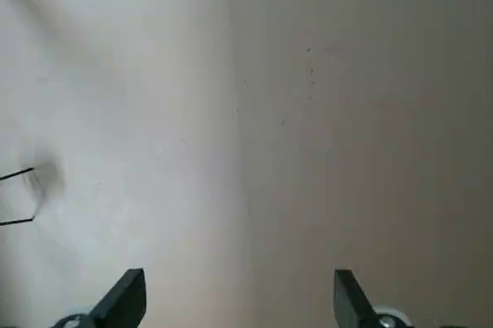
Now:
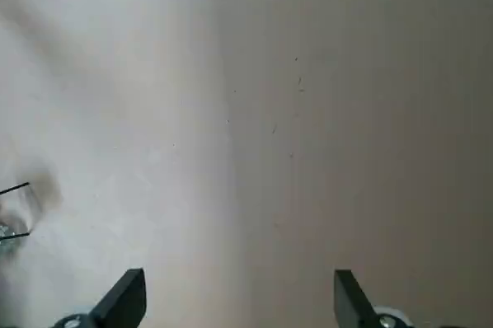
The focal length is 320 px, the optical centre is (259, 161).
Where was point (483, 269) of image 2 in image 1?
[486, 270]
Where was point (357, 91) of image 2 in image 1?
[368, 86]
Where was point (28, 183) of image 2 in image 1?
[32, 168]
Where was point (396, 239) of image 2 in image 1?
[401, 237]
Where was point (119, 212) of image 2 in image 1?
[123, 201]
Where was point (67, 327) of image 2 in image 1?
on the gripper
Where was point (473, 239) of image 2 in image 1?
[478, 239]
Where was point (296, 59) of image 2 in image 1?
[308, 52]
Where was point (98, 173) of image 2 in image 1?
[103, 161]
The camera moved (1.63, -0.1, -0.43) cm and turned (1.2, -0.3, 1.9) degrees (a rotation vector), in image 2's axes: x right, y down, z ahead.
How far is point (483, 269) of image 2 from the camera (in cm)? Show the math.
In image 1: (486, 270)
Lens distortion: small
Corrected for the turn = (486, 270) rotated by (-1.2, 0.3, -1.9) degrees = (494, 270)
Parallax in x = 494 - 483 = 11 px
Pixels from centre = 494 - 259 = 235 px
Depth = (focal length * move right - pixels from centre * move ahead) / parallax = (320 * 1.63 - 235 * (-0.43)) / 11 = (521.6 - (-101.05)) / 11 = 622.65 / 11 = 56.6 cm
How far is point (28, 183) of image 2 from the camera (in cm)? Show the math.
In image 1: (32, 168)
Lens distortion: small
Corrected for the turn = (32, 168) rotated by (-1.2, 0.3, -1.9) degrees = (35, 182)
Parallax in x = 35 - 28 = 7 px, too small to triangulate
Depth: about 64.4 cm
